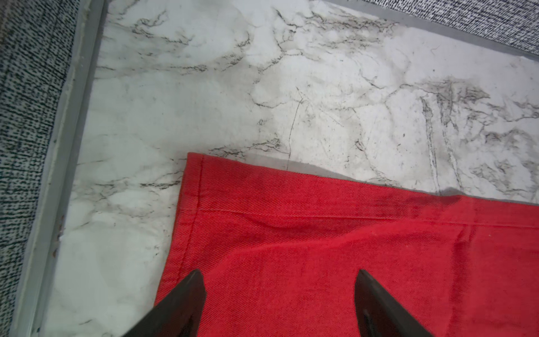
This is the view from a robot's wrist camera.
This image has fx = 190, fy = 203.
Query: What left/right and up/down correction puts the marble dead ahead of the jaws? Measure in inches. Round it. Format: JSON Positive means right and up.
Result: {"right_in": 1, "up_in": 3}
Query: Is the marble still farther away than 11 in along the line the tool tip is pointing? Format: JSON
Result: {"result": false}
Query: What's the straight-line gap from fingertip to the red cloth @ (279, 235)? Measure in inches. Round it. Format: JSON
Result: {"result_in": 3}
